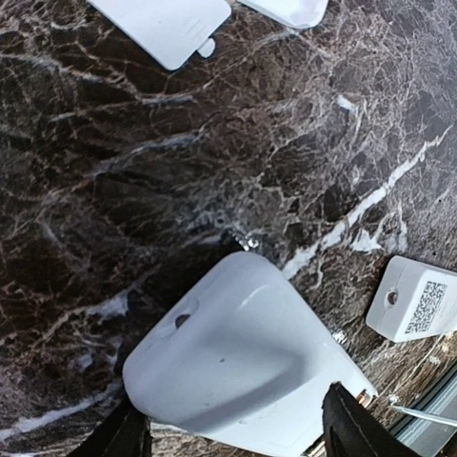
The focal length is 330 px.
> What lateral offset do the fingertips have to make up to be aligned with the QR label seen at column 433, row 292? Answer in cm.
right 9.0
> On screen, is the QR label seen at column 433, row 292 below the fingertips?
no
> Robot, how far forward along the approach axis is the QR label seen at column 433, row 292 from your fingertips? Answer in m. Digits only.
0.043
